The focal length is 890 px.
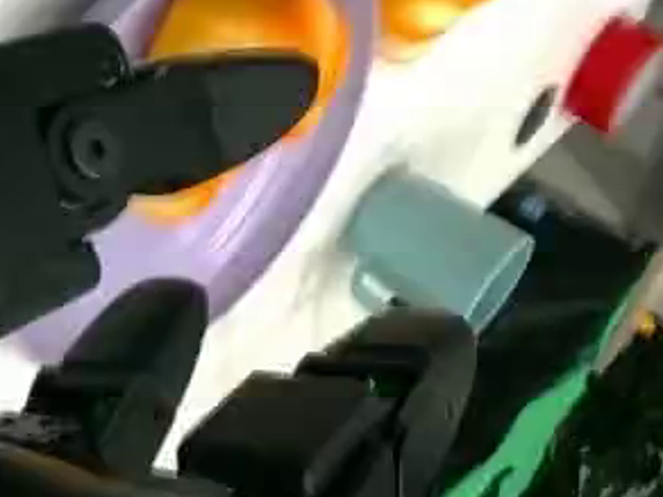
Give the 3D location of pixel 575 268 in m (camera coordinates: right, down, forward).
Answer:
(0.319, 0.029, 1.182)

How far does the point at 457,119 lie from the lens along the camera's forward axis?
628mm

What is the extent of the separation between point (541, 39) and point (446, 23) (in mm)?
266

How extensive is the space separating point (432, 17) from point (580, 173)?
6.907 ft

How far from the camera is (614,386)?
4.198 m

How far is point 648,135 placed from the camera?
229.6 centimetres

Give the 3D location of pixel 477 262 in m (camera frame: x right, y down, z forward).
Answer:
(0.088, 0.009, 0.545)

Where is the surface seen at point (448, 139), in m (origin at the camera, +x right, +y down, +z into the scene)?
(0.081, -0.075, 0.635)

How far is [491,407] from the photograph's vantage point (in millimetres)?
1076

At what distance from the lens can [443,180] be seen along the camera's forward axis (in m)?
0.680

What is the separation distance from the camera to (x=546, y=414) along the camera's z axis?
121.9cm

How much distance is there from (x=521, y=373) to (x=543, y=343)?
53mm

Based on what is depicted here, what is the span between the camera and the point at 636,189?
93.27 inches

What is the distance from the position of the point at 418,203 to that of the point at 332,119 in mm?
155

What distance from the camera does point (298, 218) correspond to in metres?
0.441

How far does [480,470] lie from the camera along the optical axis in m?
1.049
